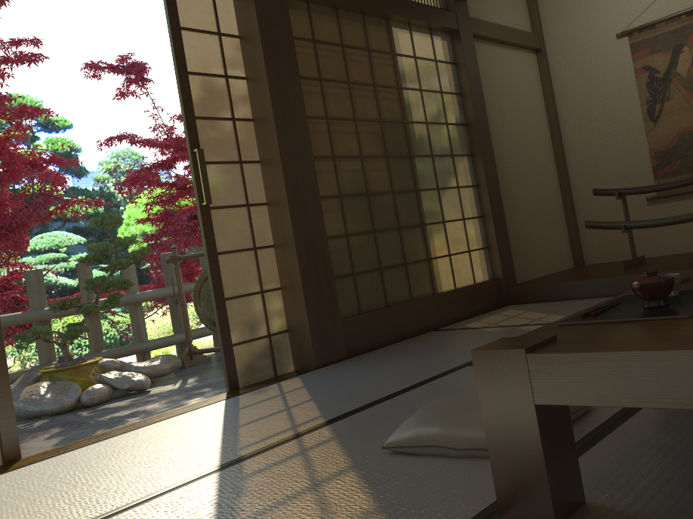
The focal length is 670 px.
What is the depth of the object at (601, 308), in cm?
167.2
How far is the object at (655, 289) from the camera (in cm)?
157.3
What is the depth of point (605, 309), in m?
1.656
